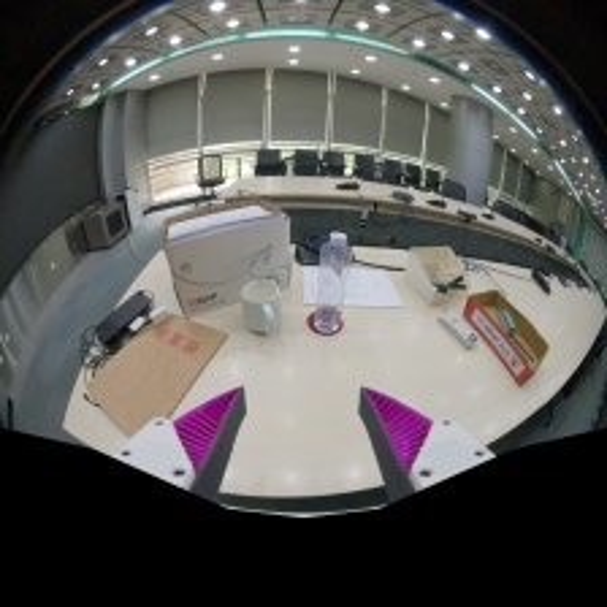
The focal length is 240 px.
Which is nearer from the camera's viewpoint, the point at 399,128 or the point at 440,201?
the point at 440,201

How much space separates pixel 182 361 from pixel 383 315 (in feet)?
1.705

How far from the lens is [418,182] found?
4.989 metres

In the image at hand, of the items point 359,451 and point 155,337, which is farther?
point 155,337

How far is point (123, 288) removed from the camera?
76.93 inches

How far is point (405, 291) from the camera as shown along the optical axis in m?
0.721

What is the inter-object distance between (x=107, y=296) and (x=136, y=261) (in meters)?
0.712

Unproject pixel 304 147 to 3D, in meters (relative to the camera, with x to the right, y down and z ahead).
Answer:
(-0.003, -3.352, 4.346)

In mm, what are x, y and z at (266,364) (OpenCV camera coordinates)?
(-80, 131, 484)

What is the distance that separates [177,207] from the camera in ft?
13.401

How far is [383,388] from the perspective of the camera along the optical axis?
44.5cm

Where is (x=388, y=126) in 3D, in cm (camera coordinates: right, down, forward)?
(202.0, -424.5, 421.6)

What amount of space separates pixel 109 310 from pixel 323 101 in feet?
17.525

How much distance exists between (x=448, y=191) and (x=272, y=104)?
3.795 meters

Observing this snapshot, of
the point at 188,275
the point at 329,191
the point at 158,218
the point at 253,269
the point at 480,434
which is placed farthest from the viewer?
the point at 158,218

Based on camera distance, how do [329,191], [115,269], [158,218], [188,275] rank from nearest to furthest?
[188,275] → [329,191] → [115,269] → [158,218]

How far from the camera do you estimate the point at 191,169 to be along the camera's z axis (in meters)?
3.944

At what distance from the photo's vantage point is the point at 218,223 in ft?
1.765

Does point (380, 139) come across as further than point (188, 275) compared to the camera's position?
Yes

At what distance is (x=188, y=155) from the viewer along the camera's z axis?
12.232ft

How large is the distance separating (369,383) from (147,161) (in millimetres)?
5488

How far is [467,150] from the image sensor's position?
2.855 meters

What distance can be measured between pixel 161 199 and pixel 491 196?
932.9 centimetres
